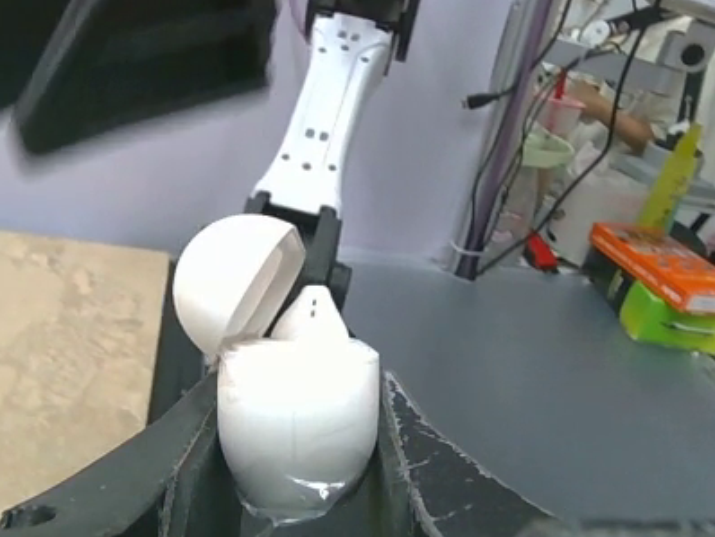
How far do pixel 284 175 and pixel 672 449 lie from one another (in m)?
0.401

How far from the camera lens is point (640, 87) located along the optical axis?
752 mm

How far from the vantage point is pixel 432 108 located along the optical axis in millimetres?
761

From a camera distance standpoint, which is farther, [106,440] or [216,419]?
[106,440]

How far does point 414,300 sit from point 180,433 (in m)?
0.641

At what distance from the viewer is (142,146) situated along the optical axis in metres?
0.729

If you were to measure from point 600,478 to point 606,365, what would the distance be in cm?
18.9

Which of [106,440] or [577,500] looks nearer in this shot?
[106,440]

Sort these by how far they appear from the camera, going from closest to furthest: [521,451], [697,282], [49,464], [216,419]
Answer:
1. [216,419]
2. [49,464]
3. [521,451]
4. [697,282]

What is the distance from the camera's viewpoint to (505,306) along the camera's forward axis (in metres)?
0.773

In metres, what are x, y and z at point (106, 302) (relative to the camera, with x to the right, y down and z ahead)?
(-0.223, 0.030, 0.617)

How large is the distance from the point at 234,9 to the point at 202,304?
0.130 metres

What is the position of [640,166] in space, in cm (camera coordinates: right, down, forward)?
(36.9, -13.3, 91.7)

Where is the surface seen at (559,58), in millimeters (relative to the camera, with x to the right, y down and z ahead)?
(212, -221, 738)

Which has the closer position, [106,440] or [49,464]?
[49,464]

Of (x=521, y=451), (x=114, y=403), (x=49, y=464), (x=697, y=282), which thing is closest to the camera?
(x=49, y=464)

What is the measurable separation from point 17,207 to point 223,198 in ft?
0.710

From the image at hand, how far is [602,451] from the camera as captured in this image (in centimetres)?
56.7

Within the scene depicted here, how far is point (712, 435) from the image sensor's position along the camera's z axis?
0.625 m

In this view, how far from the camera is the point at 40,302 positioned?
593mm

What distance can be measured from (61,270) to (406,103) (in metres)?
0.389

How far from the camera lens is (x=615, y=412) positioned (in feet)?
2.054

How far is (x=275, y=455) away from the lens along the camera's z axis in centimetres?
9.6
